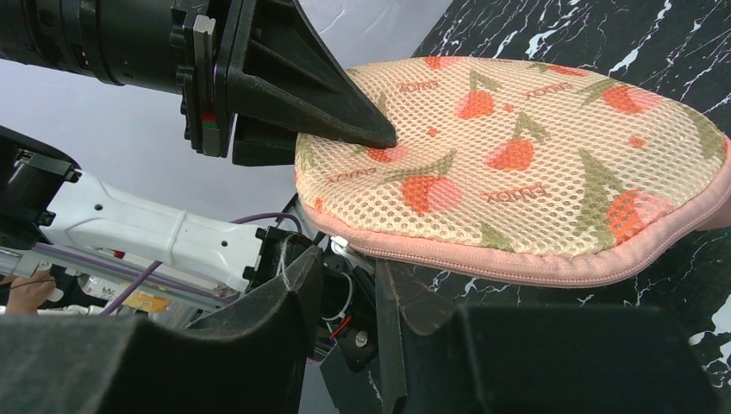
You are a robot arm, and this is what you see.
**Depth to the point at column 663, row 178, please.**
0.13 m

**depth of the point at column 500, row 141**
0.16 m

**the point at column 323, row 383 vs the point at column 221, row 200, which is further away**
the point at column 221, row 200

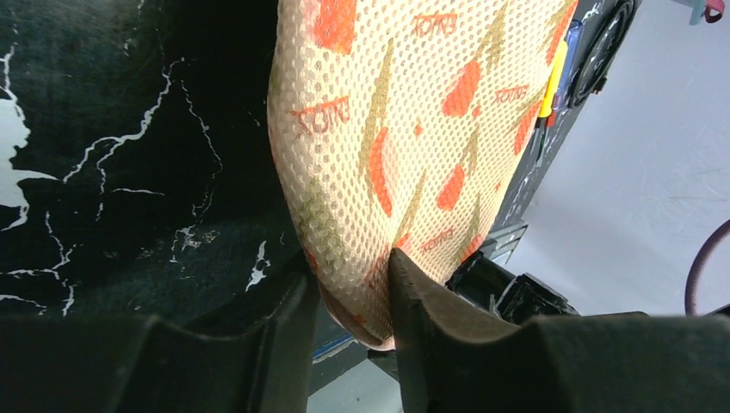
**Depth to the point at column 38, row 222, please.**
0.10 m

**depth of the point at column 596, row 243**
0.65 m

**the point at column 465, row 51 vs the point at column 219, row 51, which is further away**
the point at column 465, row 51

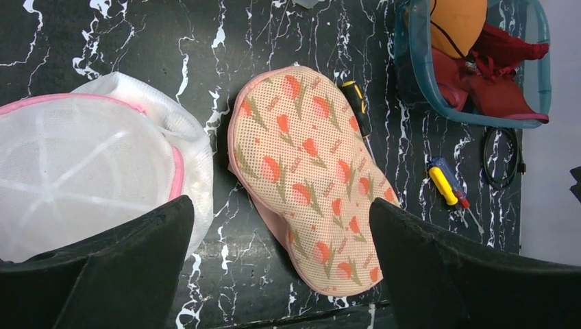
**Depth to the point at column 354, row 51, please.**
0.45 m

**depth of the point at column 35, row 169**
0.20 m

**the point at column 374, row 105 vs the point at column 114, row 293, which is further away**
the point at column 374, row 105

